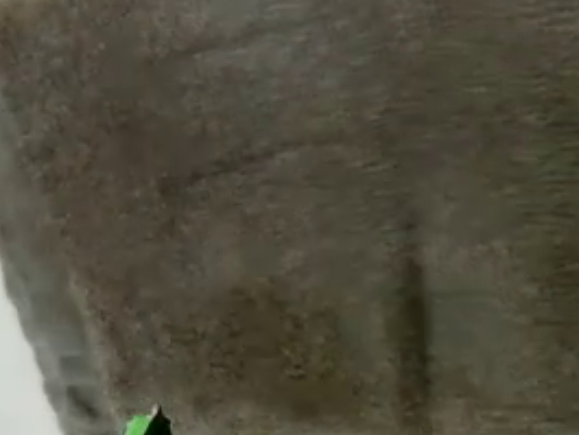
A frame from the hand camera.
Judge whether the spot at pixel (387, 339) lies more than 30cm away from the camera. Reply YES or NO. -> NO
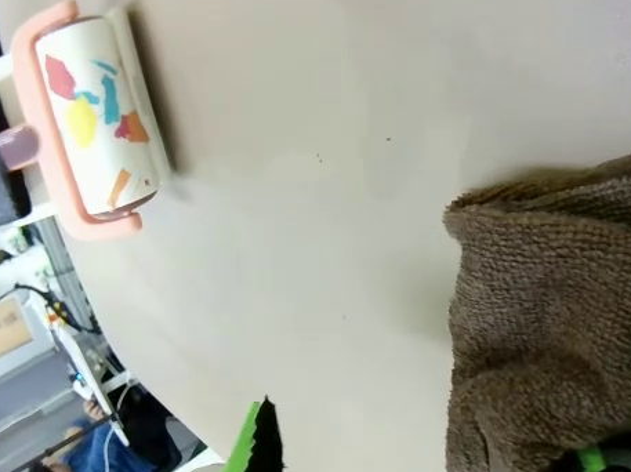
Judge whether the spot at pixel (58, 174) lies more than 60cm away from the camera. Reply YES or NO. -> NO
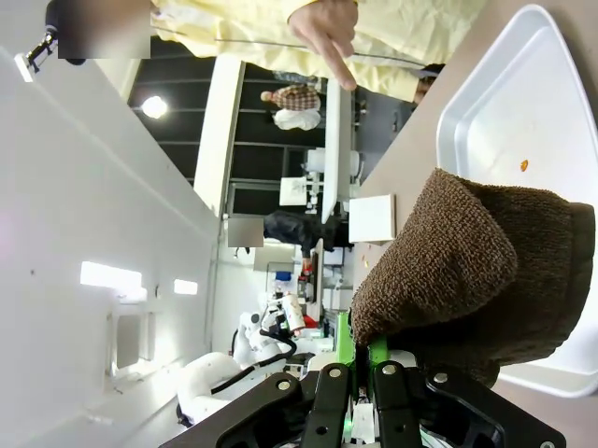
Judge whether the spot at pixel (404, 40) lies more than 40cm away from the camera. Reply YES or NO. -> YES
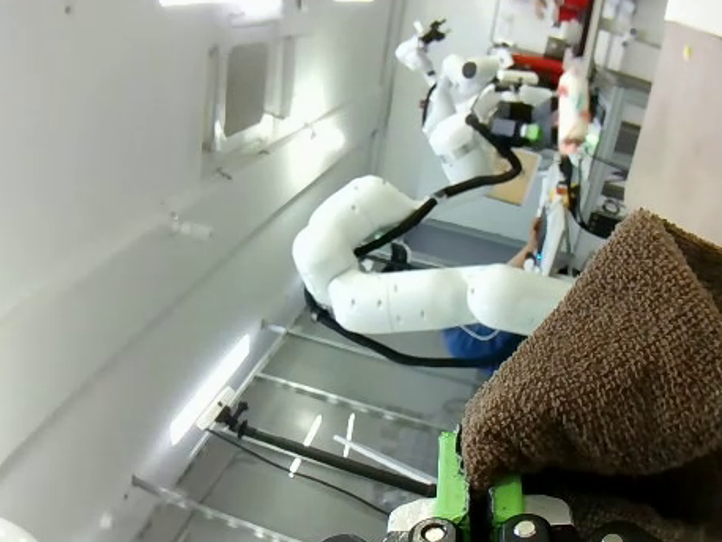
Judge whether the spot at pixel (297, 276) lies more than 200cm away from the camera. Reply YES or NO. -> YES
